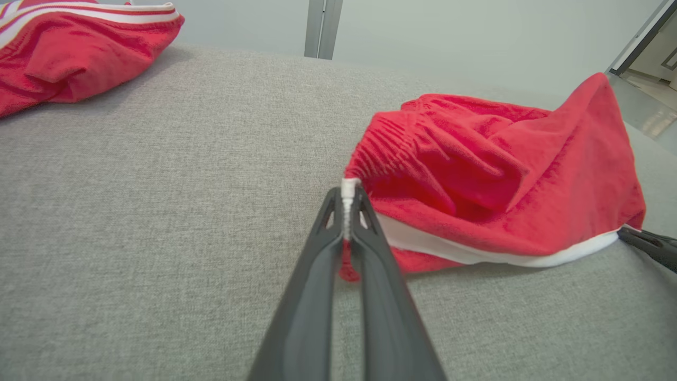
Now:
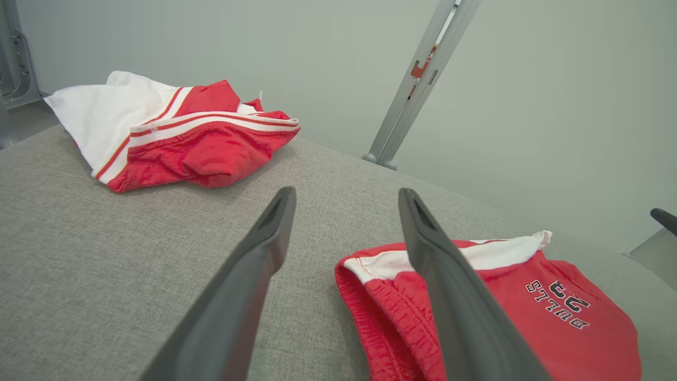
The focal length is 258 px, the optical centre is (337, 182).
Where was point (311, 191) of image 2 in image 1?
[216, 85]
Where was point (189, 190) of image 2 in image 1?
[55, 111]
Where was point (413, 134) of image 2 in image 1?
[344, 26]
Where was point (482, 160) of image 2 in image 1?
[423, 39]
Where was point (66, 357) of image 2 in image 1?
out of view
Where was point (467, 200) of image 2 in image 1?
[406, 70]
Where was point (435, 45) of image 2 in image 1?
out of view
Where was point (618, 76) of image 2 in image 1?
out of view
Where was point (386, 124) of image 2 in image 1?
[311, 21]
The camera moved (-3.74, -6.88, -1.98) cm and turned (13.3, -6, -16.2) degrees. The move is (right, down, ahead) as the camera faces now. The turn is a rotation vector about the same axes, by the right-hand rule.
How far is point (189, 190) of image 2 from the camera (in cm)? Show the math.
In image 1: (55, 111)
Lens distortion: too large to triangulate
Depth: about 23.4 cm
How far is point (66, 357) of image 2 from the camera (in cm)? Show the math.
In image 1: out of view, so can't triangulate
Depth: about 12.4 cm
